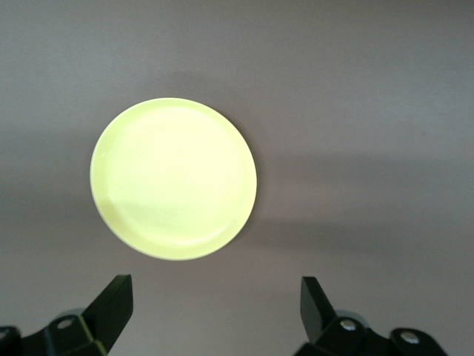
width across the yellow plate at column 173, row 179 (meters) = 0.188
